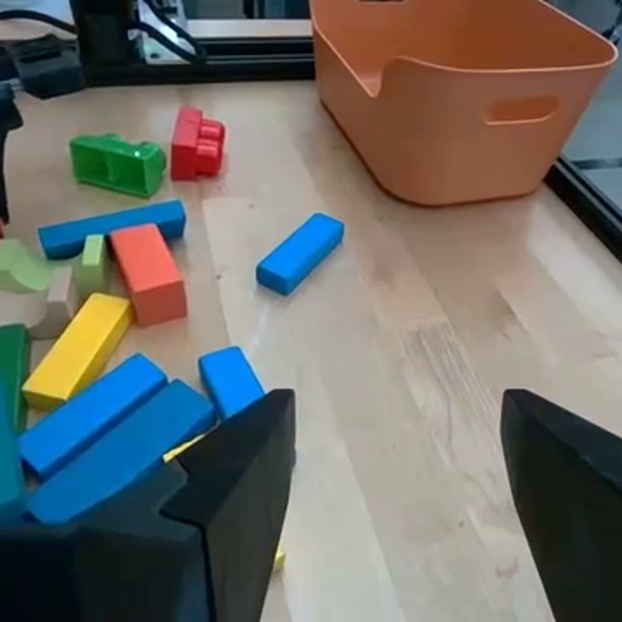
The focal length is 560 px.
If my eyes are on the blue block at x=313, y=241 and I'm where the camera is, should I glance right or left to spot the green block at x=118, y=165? left
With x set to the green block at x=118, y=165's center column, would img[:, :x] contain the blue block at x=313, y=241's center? no
